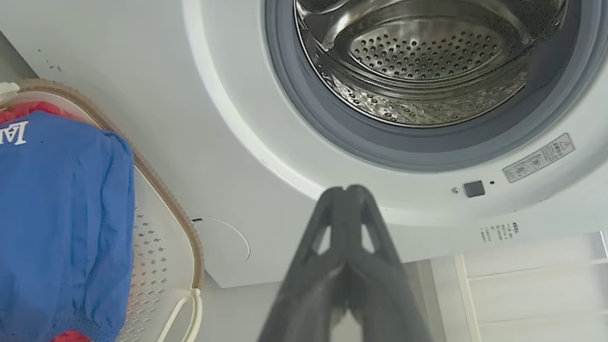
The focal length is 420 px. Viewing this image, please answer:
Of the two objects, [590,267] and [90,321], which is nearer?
[90,321]

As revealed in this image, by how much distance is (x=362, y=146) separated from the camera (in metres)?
0.530

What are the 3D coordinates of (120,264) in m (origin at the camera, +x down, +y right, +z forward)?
(0.102, -0.199, 0.487)

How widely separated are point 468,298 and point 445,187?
1653 mm

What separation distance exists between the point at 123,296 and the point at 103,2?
0.320 meters

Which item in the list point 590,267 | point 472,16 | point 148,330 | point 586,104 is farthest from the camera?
point 590,267

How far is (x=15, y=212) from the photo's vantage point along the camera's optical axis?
0.413 m

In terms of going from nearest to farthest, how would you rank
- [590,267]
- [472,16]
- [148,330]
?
[148,330], [472,16], [590,267]

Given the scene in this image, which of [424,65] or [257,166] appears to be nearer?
[257,166]

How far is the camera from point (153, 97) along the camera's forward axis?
536 millimetres

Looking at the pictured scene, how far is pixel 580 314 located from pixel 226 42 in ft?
6.312

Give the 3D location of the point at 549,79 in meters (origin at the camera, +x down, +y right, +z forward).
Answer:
(-0.097, 0.259, 0.424)

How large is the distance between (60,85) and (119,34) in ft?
0.294

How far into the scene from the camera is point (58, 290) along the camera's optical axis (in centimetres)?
44.6

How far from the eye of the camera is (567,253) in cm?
175.2

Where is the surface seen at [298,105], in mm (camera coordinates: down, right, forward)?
(-78, -6, 510)

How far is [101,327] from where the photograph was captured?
484mm

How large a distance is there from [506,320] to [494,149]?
1.700 metres

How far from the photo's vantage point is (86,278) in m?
0.481

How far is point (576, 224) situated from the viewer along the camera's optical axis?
0.493 metres

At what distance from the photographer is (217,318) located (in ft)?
2.559

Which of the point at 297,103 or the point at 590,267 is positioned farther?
the point at 590,267

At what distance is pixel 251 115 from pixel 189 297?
23.3 cm
